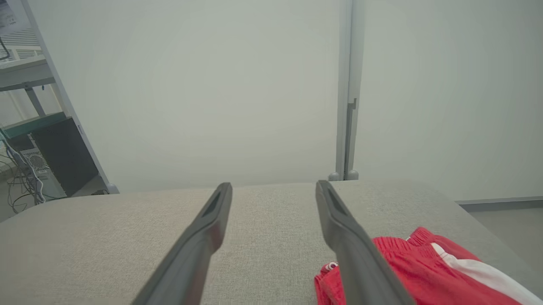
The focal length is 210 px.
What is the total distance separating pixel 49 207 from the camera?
504 mm

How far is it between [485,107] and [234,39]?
0.783 meters

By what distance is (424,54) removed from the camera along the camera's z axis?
570mm

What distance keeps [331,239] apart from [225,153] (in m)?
0.729

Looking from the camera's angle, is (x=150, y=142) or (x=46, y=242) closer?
(x=46, y=242)

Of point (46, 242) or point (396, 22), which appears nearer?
point (46, 242)

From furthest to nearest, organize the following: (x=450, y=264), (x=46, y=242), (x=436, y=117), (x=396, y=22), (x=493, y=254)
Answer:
(x=436, y=117), (x=396, y=22), (x=46, y=242), (x=493, y=254), (x=450, y=264)

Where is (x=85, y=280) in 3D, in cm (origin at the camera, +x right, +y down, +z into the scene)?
(-26.4, 15.8, 28.6)

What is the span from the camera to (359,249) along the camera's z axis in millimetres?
69

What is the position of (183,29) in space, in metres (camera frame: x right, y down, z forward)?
(-0.257, -0.411, 0.605)

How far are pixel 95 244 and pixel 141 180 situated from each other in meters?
0.572

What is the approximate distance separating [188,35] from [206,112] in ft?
0.755

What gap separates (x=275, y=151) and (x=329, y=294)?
23.04 inches

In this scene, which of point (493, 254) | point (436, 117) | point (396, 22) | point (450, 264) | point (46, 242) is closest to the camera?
point (450, 264)

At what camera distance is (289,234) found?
335mm

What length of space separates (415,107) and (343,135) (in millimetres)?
224

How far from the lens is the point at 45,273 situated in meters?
0.305

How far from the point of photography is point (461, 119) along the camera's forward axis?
2.089ft

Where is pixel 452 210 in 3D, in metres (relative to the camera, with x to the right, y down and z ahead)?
(0.327, 0.075, 0.369)

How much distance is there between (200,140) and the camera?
763 mm

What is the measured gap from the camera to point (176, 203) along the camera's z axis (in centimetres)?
45.9

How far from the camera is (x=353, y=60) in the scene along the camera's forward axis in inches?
23.85

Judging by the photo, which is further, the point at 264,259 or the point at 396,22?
the point at 396,22
